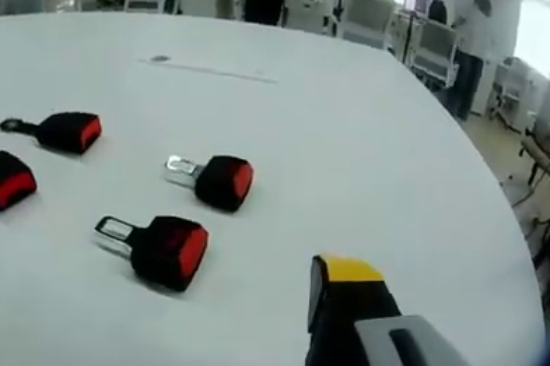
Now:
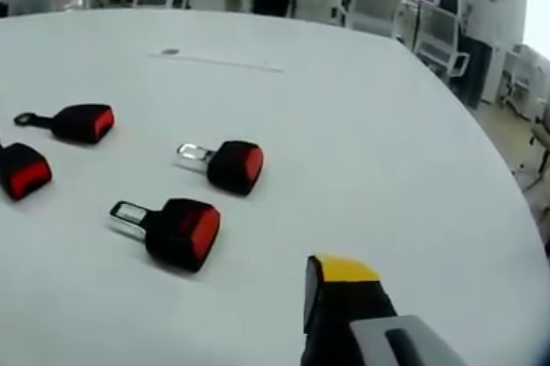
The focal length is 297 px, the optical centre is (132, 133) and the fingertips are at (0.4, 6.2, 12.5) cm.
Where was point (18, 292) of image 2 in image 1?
[3, 304]
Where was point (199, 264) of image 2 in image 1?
[185, 283]
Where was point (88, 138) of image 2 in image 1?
[75, 148]
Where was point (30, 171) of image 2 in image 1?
[14, 181]
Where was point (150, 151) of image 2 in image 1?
[137, 163]
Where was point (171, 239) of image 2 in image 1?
[157, 258]
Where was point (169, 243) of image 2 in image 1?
[155, 262]
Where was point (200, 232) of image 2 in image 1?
[187, 252]
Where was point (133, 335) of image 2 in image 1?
[119, 354]
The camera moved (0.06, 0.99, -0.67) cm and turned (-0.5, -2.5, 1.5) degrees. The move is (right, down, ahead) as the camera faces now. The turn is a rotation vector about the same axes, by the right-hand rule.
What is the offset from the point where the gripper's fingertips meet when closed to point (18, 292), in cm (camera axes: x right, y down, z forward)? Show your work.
Match in image 1: (3, 304)
Lens distortion: too large to triangulate
Depth by eye ≈ 19.6 cm
Right of the camera ≈ -8.9 cm
Down from the camera ≈ 12.5 cm
From the fingertips = (right, down, depth) - fingertips = (-8.9, 12.5, 19.6) - (0.4, 6.2, 12.5) = (-9.3, 6.3, 7.1) cm
Between the fingers? no
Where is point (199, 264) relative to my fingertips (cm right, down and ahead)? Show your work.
Match in image 1: (185, 283)
Lens distortion: too large to triangulate
Depth by eye ≈ 20.0 cm
Right of the camera ≈ 5.0 cm
Down from the camera ≈ 9.7 cm
From the fingertips = (right, down, depth) - fingertips = (5.0, 9.7, 20.0) - (0.4, 6.2, 12.5) = (4.6, 3.5, 7.5) cm
Between the fingers? no
